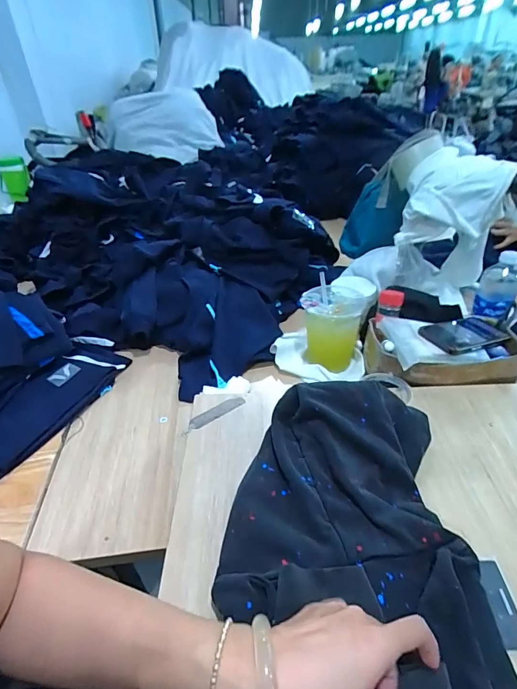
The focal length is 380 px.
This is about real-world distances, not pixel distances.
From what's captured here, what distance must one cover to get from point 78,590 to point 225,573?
0.162 meters

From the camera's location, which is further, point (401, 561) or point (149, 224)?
point (149, 224)

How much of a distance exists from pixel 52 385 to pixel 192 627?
548 millimetres

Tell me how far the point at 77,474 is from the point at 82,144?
62.47 inches

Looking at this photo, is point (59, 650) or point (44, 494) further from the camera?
point (44, 494)

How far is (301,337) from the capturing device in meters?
0.813

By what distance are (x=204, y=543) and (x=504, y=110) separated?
114.0 centimetres

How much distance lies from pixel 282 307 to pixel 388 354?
1.045ft

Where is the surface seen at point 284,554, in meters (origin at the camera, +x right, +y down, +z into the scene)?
(0.028, 0.224, 0.406)

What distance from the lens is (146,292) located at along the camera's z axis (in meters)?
0.860

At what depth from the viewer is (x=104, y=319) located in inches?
32.19

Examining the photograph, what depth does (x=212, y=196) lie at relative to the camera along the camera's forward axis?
3.587 feet

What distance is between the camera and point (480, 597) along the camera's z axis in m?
0.375

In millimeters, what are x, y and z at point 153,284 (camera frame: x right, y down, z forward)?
(-236, -135, 856)

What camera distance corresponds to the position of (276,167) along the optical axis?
5.403 ft

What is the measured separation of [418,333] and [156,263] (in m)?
0.586

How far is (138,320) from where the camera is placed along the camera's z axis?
78.5cm

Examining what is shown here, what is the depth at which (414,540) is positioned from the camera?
1.378 feet

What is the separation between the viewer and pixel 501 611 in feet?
1.251

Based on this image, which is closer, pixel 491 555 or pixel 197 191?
pixel 491 555

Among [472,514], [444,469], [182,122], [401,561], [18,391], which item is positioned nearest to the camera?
[401,561]

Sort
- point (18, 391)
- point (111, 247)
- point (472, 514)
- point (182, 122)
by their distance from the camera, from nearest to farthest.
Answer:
point (472, 514), point (18, 391), point (111, 247), point (182, 122)

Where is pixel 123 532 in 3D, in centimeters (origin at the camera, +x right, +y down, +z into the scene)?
(-18.1, 25.1, 50.8)
